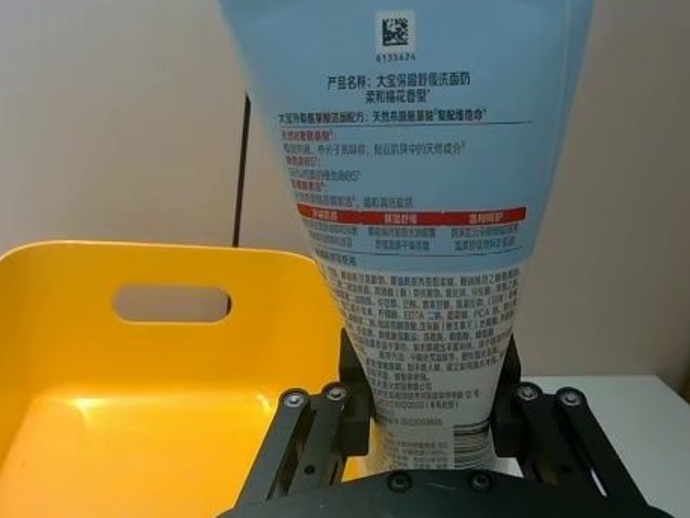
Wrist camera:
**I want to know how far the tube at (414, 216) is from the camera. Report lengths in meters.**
0.123

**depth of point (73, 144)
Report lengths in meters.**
0.398

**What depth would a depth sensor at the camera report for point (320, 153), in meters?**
0.118

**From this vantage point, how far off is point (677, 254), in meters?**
0.525

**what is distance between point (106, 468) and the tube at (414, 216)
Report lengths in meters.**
0.347

